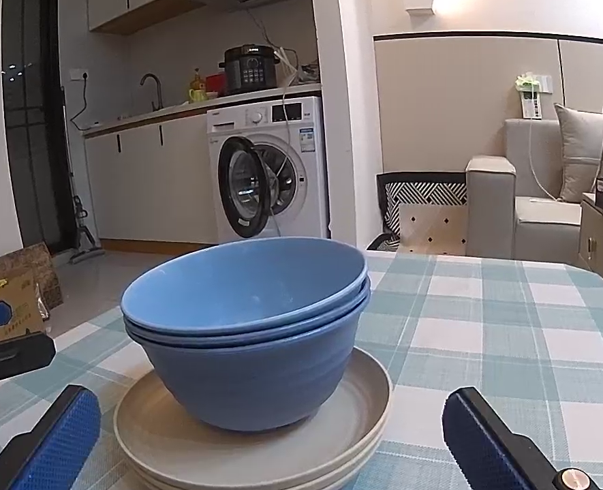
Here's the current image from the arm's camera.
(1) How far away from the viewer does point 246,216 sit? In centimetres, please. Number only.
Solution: 201
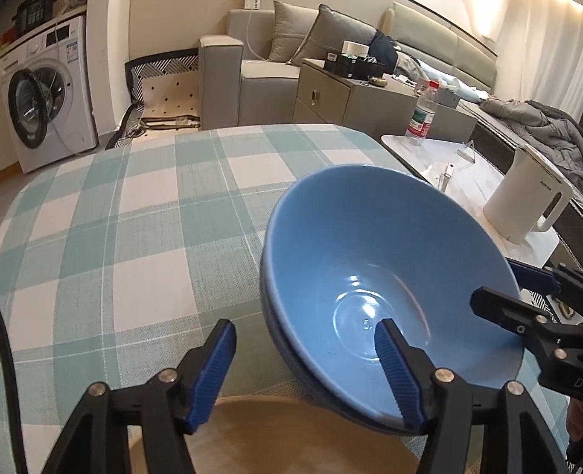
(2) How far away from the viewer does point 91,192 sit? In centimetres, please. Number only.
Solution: 28
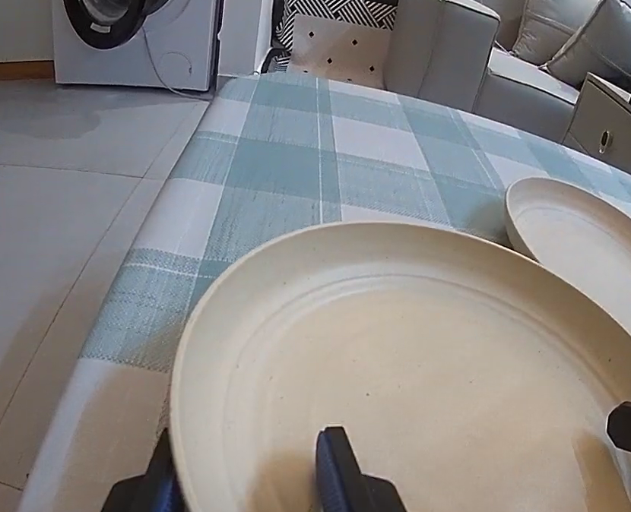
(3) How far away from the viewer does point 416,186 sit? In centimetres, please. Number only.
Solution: 34
